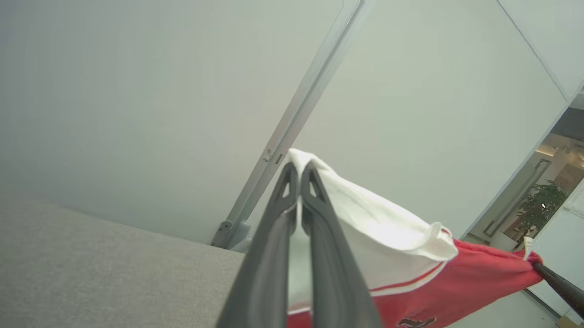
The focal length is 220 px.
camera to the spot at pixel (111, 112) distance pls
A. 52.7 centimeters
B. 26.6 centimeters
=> A. 52.7 centimeters
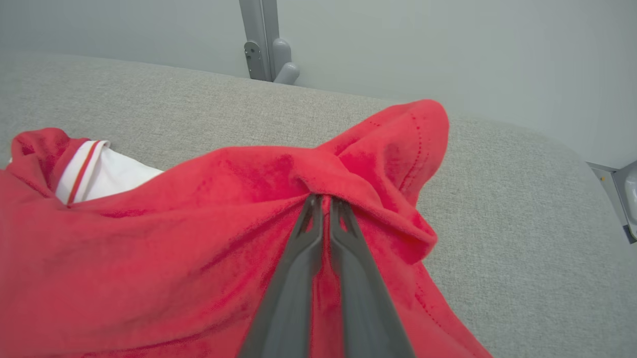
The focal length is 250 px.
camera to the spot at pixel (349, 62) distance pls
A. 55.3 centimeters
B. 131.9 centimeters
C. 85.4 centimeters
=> A. 55.3 centimeters
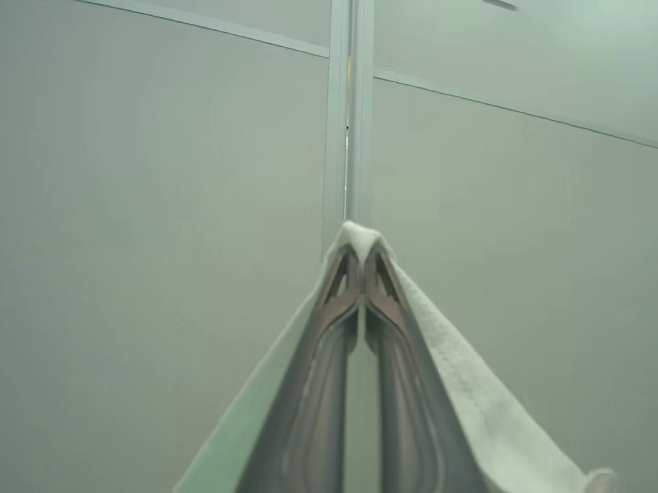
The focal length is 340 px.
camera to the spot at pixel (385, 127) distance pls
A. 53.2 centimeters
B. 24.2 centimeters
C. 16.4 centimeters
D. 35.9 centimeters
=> A. 53.2 centimeters
